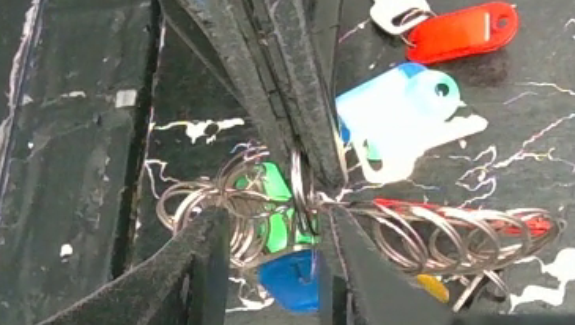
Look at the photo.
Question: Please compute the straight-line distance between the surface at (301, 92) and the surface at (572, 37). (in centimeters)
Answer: approx. 17.9 cm

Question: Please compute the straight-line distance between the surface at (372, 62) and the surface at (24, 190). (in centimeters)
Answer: approx. 16.9 cm

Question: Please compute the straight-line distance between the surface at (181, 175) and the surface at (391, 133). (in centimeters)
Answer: approx. 9.2 cm

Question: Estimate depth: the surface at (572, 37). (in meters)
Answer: approx. 0.277 m

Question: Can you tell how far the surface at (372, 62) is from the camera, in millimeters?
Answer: approx. 295 mm

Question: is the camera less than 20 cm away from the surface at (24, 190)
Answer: no

